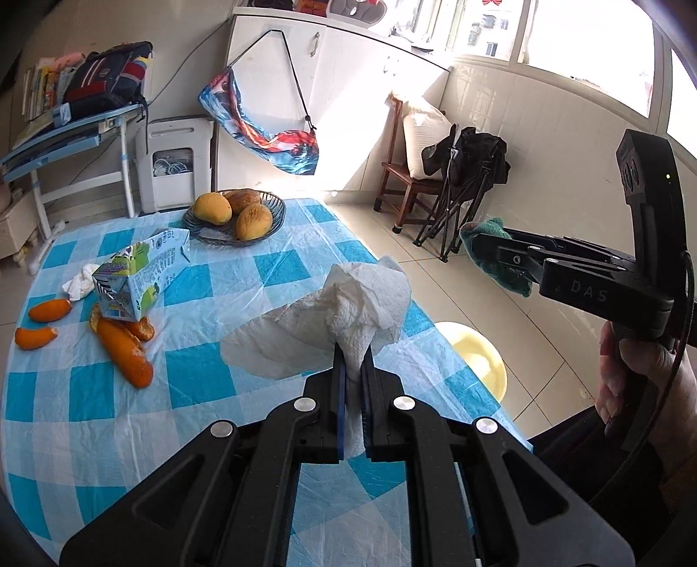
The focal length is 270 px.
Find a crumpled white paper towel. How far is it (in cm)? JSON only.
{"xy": [349, 313], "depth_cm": 10.8}
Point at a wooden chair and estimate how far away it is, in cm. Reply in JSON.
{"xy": [405, 174], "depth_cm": 123.2}
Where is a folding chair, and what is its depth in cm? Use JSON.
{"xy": [462, 191], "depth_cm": 104.2}
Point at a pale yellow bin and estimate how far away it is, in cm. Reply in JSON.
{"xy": [479, 357], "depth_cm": 53.4}
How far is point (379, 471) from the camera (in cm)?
15.3
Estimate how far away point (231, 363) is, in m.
0.132
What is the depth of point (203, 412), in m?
0.160
